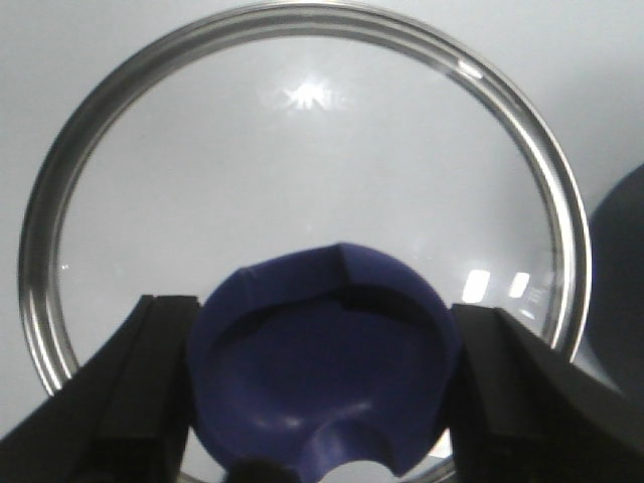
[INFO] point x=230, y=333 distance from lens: 9cm.
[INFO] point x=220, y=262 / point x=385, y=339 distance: 19cm.
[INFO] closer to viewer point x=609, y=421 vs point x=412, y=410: Point x=609, y=421.
